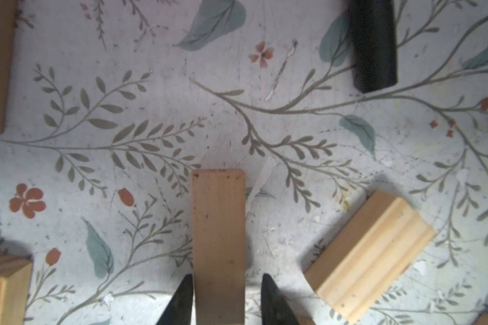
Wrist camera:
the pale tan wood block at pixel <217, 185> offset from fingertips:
0.1 in left / 1.8 in up / 0.5 in forward.
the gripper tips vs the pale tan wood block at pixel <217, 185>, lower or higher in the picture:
Lower.
